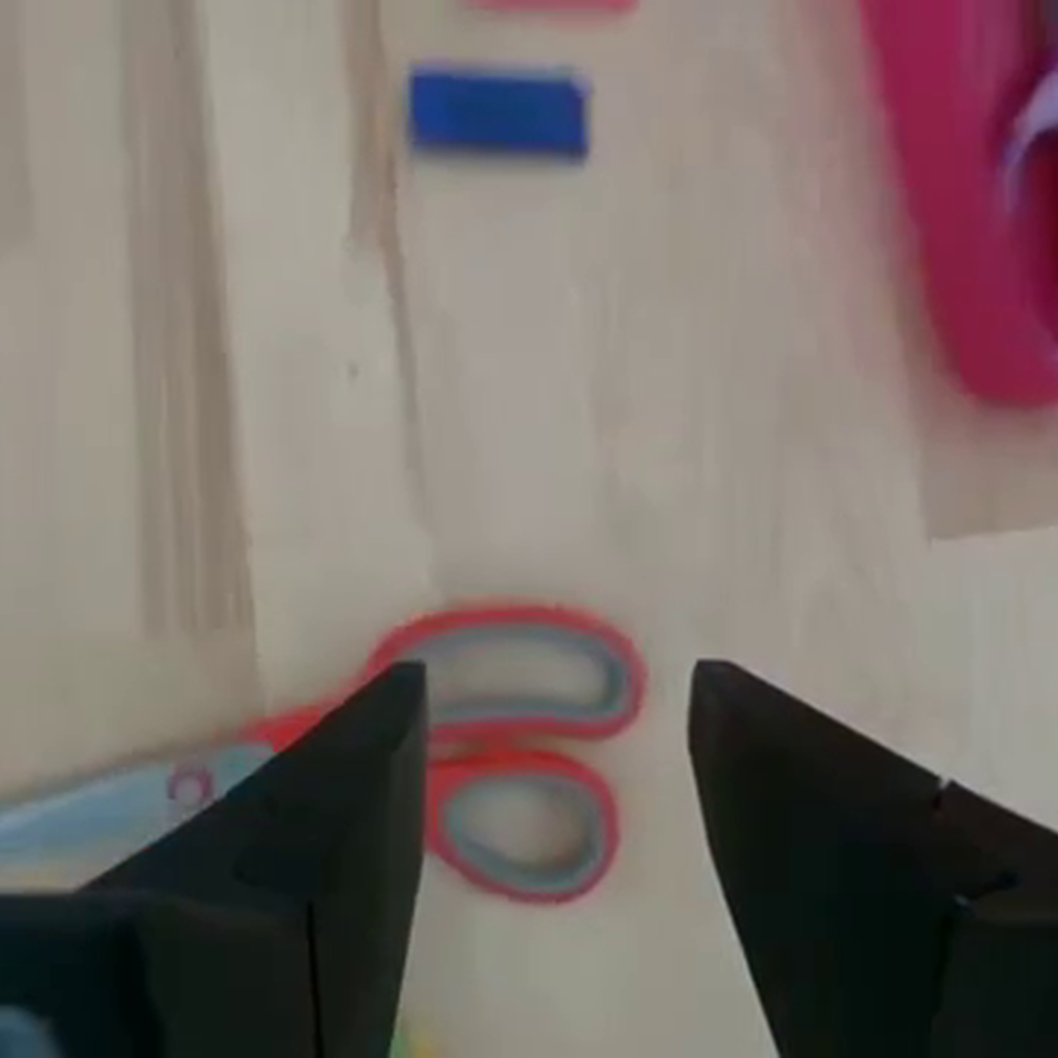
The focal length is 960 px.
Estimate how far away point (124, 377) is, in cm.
24.5
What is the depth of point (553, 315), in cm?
26.0
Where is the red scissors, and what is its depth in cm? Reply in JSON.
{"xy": [139, 803], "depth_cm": 23.4}
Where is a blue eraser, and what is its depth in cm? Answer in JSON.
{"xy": [483, 113], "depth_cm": 25.6}
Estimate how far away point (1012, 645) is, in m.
0.270
